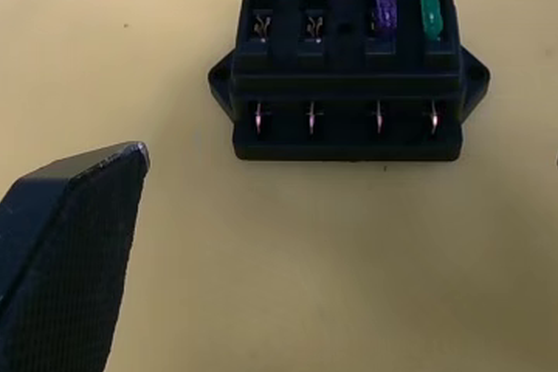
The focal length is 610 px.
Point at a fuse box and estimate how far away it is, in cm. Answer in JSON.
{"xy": [349, 70], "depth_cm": 14.9}
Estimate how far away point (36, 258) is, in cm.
6.3
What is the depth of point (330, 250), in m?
0.145
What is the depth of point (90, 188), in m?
0.078
